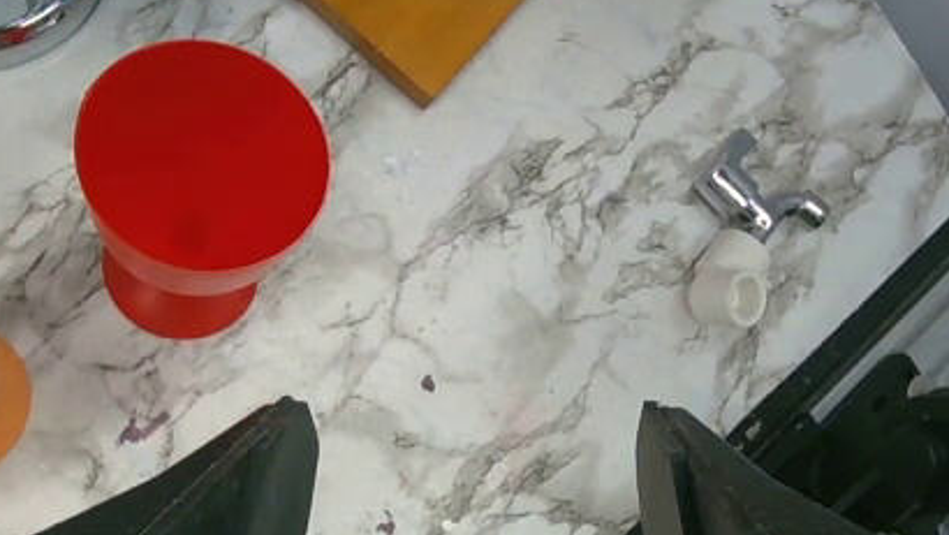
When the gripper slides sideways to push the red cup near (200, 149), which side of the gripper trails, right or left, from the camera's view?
Right
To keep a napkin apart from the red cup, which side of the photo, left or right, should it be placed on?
Right
